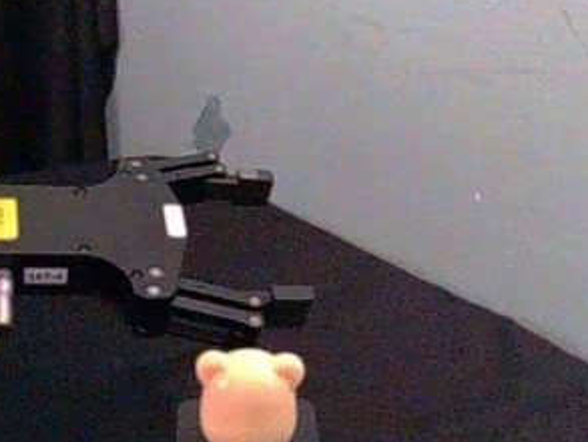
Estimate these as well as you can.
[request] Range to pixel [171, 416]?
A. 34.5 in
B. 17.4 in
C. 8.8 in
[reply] B
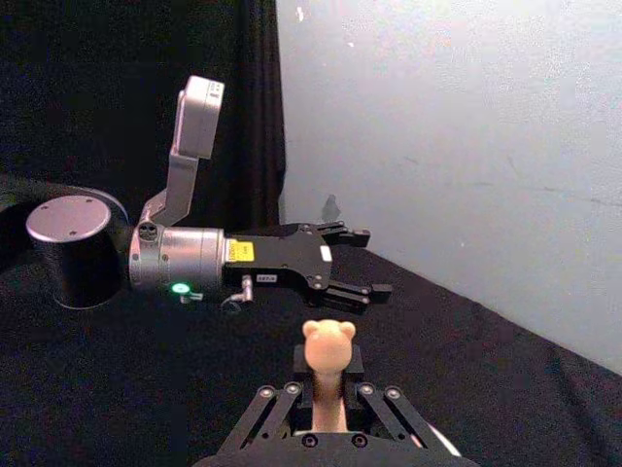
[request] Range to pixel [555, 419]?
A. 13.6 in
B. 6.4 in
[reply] A
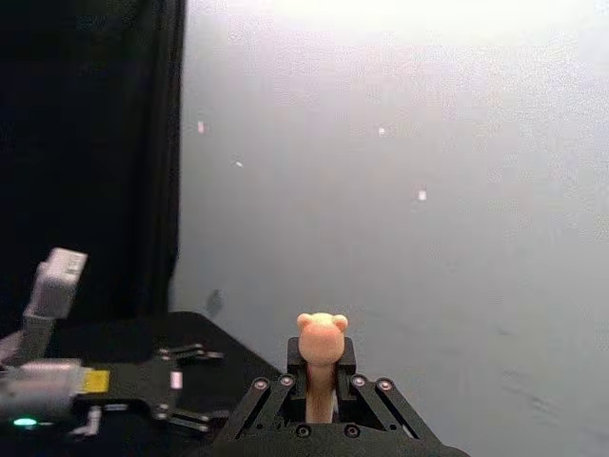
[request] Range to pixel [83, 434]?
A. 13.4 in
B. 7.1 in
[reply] A
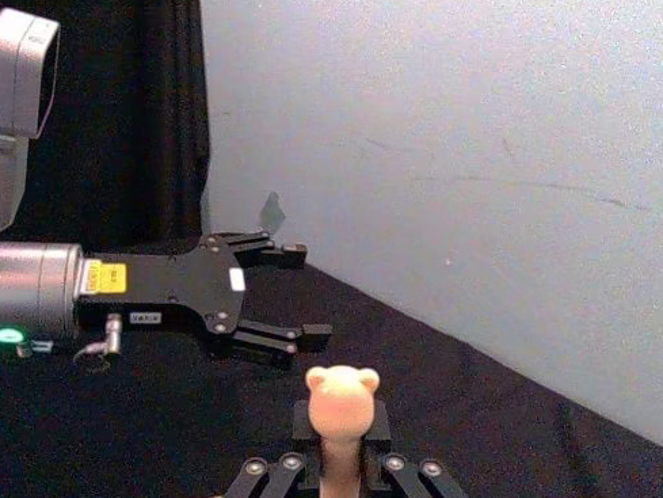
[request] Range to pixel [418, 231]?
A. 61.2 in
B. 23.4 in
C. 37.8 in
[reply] B
